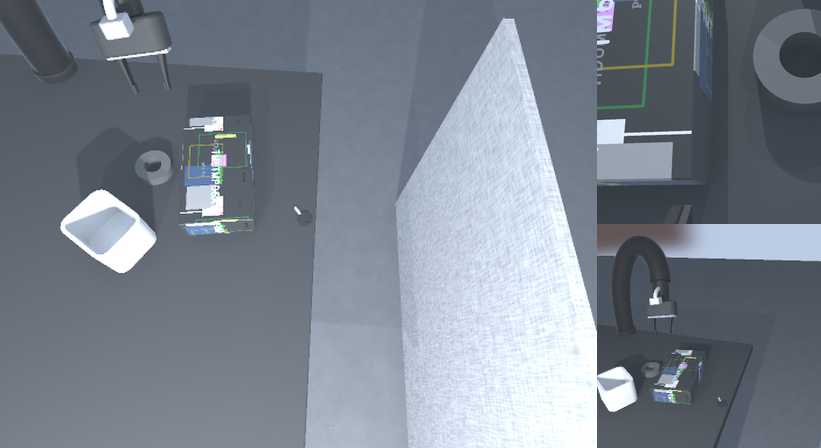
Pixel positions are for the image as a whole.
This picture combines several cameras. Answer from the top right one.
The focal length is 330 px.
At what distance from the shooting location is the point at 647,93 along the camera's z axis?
189 millimetres

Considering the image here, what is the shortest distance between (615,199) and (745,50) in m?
0.136

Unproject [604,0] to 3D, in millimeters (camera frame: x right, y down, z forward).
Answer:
(-64, -69, 212)

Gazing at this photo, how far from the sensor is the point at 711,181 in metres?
0.219

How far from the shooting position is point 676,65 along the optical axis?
190 millimetres

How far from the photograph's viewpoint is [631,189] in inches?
9.00

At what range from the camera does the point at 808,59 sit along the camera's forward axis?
0.744 ft

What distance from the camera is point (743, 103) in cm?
22.8

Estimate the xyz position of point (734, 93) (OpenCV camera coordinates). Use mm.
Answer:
(18, -13, 231)

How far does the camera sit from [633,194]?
0.227 metres

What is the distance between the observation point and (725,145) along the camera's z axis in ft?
0.732

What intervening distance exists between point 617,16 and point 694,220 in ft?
0.445

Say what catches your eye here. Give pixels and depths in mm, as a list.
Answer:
- box (625,92): 192 mm
